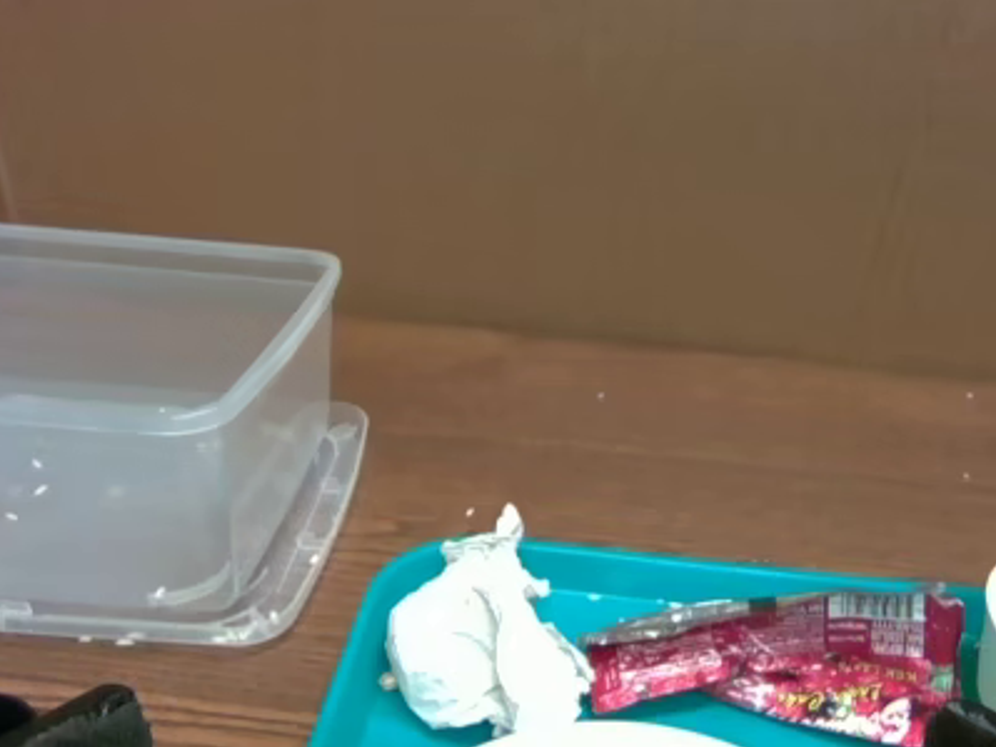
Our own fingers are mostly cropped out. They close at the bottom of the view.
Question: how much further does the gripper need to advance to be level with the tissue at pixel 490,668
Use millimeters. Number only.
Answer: 151

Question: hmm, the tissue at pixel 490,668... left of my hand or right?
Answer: left

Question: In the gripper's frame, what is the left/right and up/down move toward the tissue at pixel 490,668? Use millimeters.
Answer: left 16; down 124

